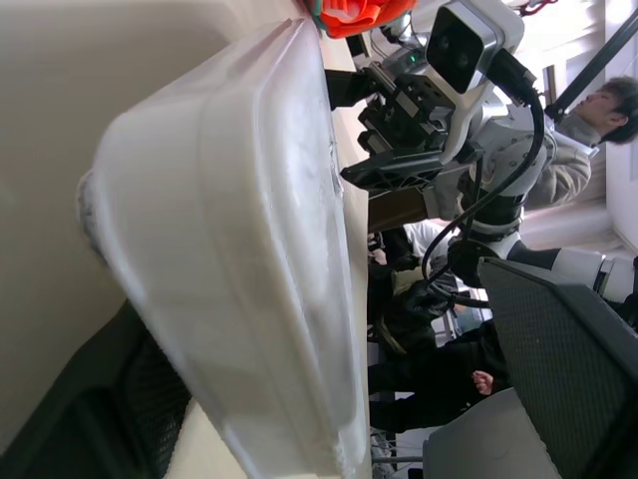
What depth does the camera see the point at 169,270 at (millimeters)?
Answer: about 54 millimeters
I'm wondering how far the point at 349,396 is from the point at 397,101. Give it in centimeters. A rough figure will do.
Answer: about 23 centimeters
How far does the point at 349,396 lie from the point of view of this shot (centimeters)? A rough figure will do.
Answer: about 7 centimeters
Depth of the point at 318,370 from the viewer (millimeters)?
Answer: about 63 millimeters
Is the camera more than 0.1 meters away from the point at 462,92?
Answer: yes
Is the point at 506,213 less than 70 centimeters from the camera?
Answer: yes
